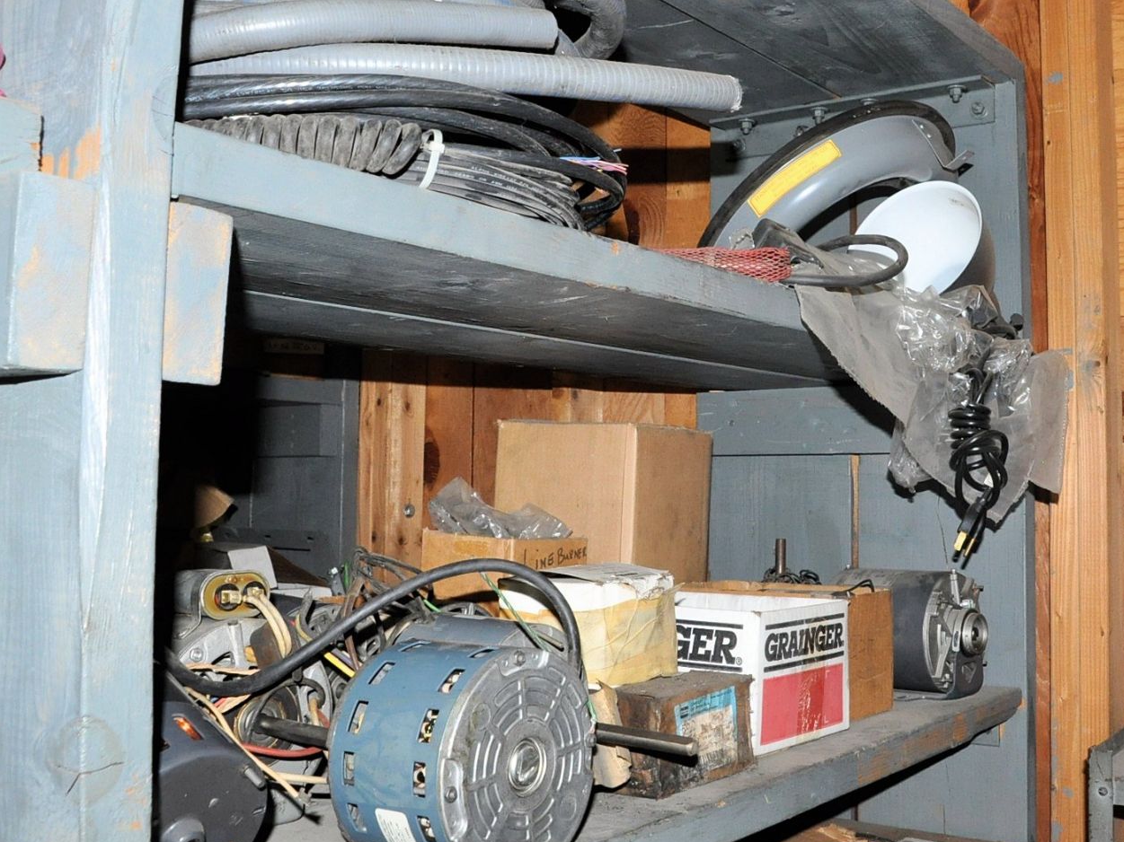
### Between the clear plastic bag at column 942, row 375 and the black electrical cable at column 370, row 611, how far is it? In millimeters, please.
739

### I'd like the distance from the camera to the clear plastic bag at column 942, row 375. In millimeters, please.
1610

### i need the depth for the blue electric motor at column 463, row 753
In millimeters, please.
951

### The flexible gray conduit at column 508, row 74 is how far from the camera? In millimeters, please.
1077

